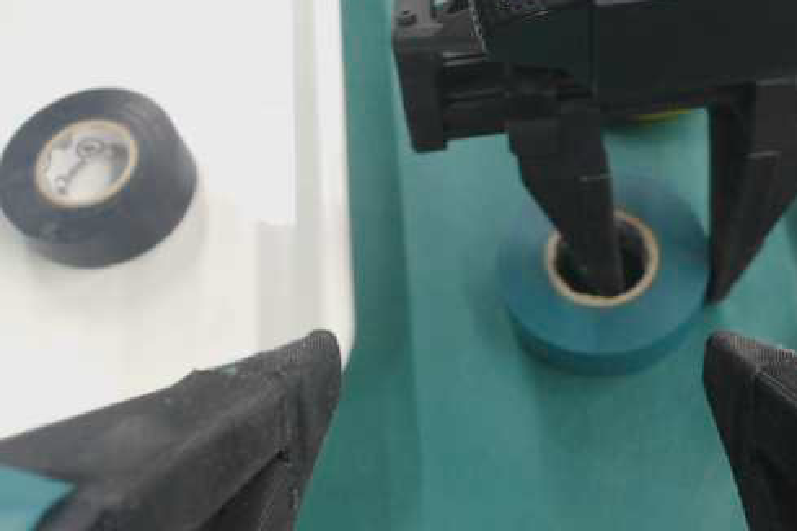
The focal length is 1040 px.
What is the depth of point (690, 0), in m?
0.208
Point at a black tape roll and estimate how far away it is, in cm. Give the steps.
Position in the image: (100, 168)
Edges: (33, 243), (163, 112)
Apparent size = sqrt((163 - 33)^2 + (243 - 112)^2) = 185 px
Actual size ≈ 6.5 cm
Distance from the camera = focal length * actual size / apparent size = 1040 * 6.5 / 185 = 36.5 cm
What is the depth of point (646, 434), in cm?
33.4
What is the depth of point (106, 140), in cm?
38.3
